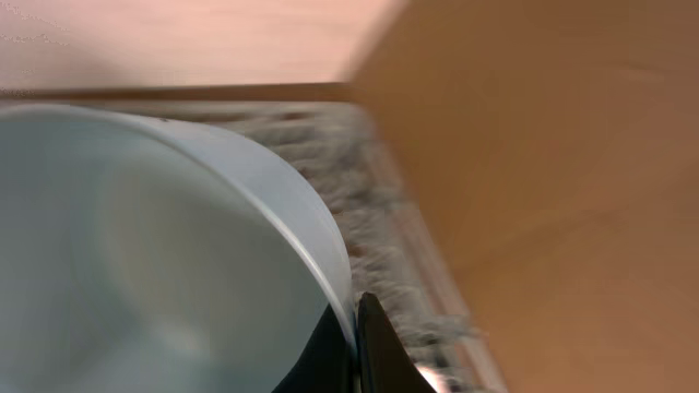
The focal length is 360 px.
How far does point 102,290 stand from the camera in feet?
0.41

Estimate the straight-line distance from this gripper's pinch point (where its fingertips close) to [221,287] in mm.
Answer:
58

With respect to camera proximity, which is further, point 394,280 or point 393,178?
point 393,178

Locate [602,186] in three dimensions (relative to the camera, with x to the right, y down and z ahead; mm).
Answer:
(298, -10, 408)

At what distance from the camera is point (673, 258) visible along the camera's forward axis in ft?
1.24

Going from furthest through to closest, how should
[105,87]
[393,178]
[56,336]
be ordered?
[393,178]
[105,87]
[56,336]

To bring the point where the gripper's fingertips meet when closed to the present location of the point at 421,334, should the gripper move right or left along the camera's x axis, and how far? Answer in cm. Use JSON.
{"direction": "right", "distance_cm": 9.6}

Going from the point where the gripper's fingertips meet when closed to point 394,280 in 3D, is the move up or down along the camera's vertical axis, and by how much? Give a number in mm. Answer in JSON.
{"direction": "down", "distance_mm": 78}

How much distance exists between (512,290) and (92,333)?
1.724 feet

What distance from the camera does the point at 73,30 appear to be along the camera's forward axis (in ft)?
1.11

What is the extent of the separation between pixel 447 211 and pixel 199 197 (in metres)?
0.50

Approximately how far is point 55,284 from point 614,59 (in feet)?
1.62

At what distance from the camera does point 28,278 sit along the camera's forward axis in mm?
112

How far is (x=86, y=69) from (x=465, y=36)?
0.46 metres

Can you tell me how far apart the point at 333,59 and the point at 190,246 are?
20.34 inches

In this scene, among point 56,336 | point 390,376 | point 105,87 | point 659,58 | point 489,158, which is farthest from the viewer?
point 489,158

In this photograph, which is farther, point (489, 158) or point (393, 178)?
point (393, 178)

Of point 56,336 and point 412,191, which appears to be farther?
point 412,191

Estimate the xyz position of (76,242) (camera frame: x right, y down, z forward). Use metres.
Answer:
(-0.092, 0.016, 0.120)

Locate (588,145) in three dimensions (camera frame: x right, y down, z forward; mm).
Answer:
(281, -57, 409)

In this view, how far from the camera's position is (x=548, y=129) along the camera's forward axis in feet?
1.43

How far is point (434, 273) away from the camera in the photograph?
0.50m

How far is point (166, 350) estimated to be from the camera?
13.4 centimetres

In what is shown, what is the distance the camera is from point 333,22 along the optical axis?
1.664 feet

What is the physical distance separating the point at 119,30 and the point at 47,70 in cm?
8.4

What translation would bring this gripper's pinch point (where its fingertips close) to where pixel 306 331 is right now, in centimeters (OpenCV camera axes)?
(-1.4, 1.3, 2.9)

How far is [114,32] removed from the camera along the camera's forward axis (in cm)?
35.9
